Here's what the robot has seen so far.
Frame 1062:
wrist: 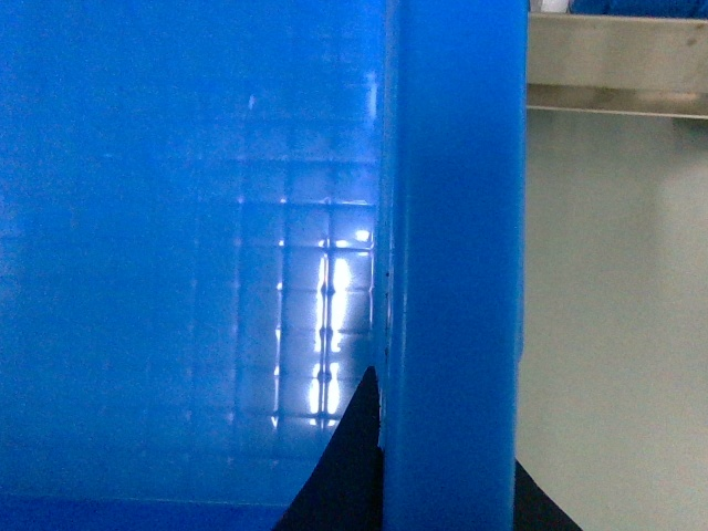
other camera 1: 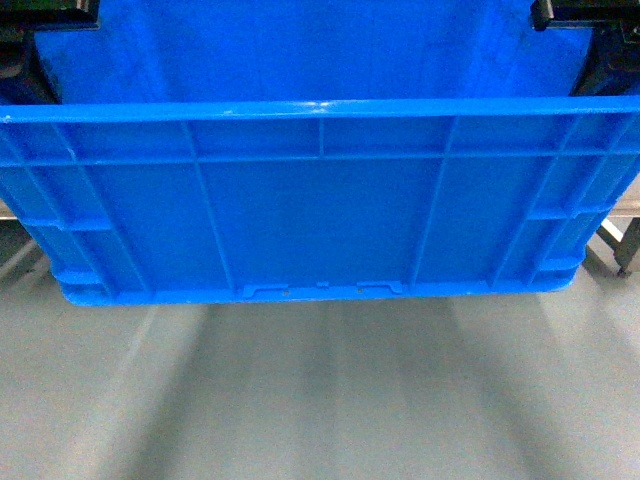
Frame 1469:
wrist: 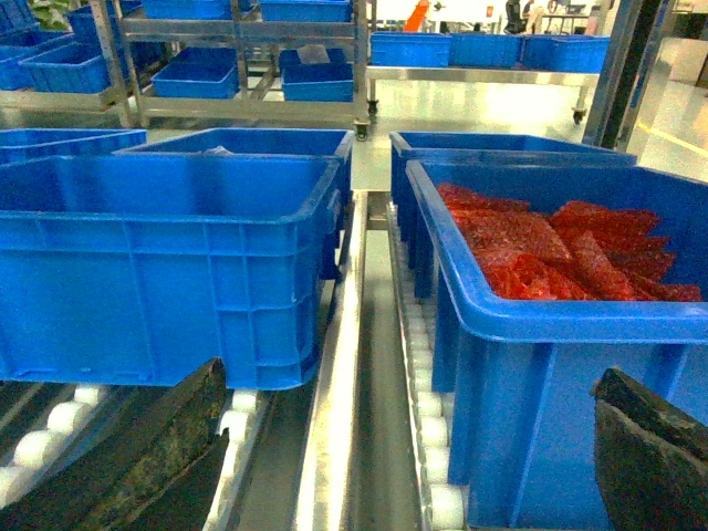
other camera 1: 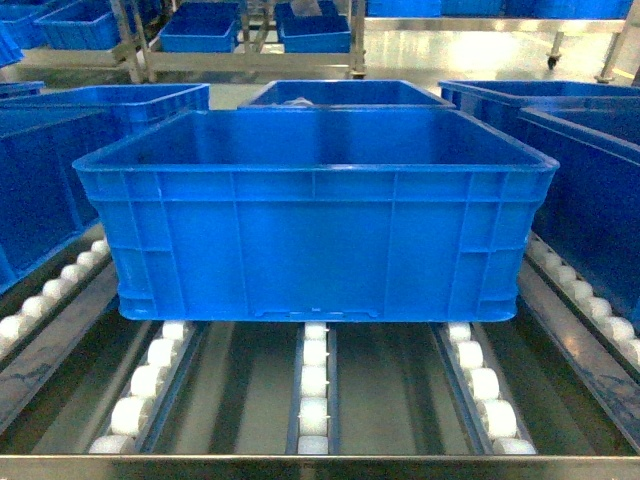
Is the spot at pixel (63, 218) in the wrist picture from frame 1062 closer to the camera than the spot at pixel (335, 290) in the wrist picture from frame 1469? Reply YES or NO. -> YES
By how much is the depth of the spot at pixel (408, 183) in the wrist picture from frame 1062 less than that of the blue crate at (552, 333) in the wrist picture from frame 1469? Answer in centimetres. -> 14.4
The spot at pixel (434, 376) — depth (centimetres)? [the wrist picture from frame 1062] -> 6.2
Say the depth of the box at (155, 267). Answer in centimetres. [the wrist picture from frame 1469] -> 35.3
